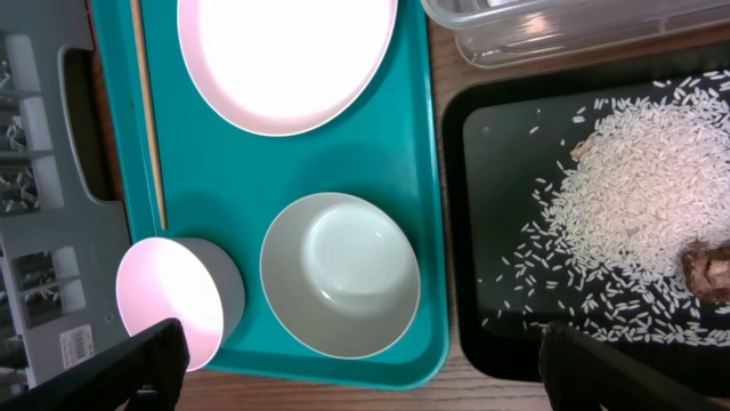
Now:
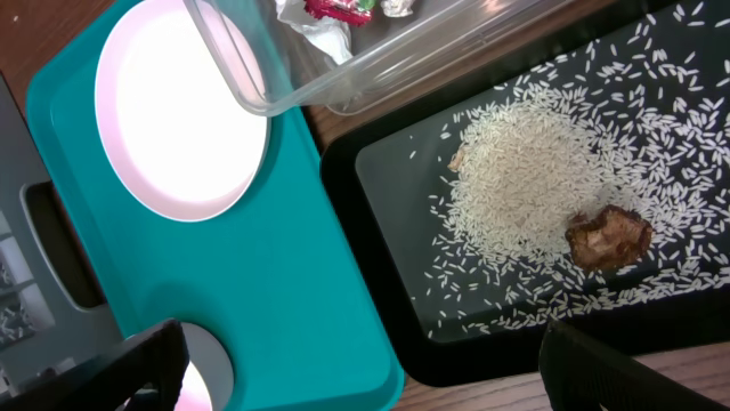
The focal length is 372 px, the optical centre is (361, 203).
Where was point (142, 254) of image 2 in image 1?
[178, 158]
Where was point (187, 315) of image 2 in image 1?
[209, 232]
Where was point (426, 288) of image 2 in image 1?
[497, 273]
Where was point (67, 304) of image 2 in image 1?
[81, 190]
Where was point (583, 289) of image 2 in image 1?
[672, 317]
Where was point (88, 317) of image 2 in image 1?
[100, 210]
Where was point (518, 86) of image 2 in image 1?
[682, 87]
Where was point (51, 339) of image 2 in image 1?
[57, 221]
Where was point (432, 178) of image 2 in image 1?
[547, 161]
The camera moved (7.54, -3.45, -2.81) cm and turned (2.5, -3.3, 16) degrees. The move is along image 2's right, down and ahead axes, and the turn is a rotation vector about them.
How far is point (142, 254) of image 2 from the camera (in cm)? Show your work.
Same point in image 1: (178, 158)
Lens distortion: small
Corrected for the turn = (178, 158) rotated by (-2.5, 3.3, -16) degrees = (201, 223)
Parallax in x = 201 - 142 = 59 px
Pixels from centre = 201 - 361 = -160 px
Depth = (focal length · move right - pixels from centre · move ahead) / parallax = (372 · 7.54 - (-160) · (-2.81)) / 59 = (2804.88 - 449.6) / 59 = 2355.28 / 59 = 39.9 cm
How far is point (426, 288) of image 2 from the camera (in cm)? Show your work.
Same point in image 1: (497, 273)
Lens distortion: small
Corrected for the turn = (497, 273) rotated by (-2.5, 3.3, -16) degrees = (540, 247)
Parallax in x = 540 - 426 = 114 px
Pixels from centre = 540 - 361 = 179 px
Depth = (focal length · move right - pixels from centre · move ahead) / parallax = (372 · 7.54 - 179 · (-2.81)) / 114 = (2804.88 - (-502.99)) / 114 = 3307.87 / 114 = 29.0 cm
